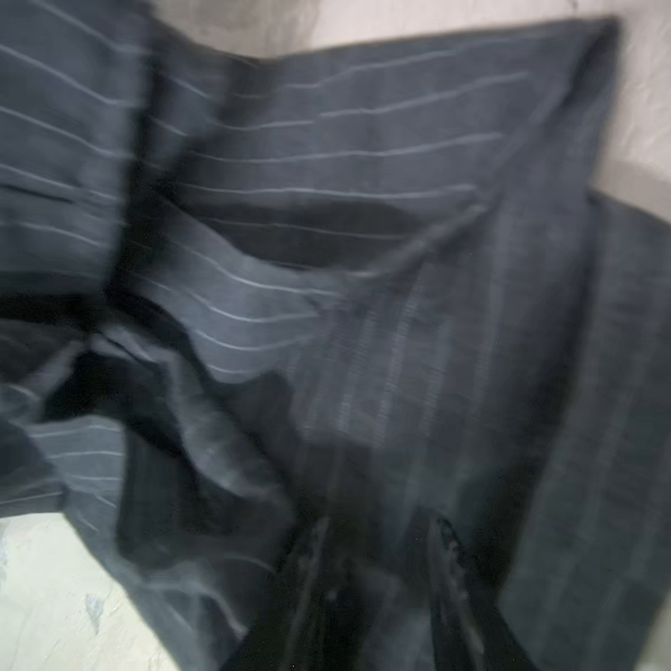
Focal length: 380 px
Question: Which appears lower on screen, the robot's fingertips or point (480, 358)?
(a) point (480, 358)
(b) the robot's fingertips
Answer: b

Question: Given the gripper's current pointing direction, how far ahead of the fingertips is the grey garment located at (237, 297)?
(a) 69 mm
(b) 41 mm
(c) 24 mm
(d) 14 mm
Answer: b

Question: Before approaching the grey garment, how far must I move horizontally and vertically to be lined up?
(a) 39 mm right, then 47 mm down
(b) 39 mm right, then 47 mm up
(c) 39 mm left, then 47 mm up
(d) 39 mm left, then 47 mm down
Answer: c

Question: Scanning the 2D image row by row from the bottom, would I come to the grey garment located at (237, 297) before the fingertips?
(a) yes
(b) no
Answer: b

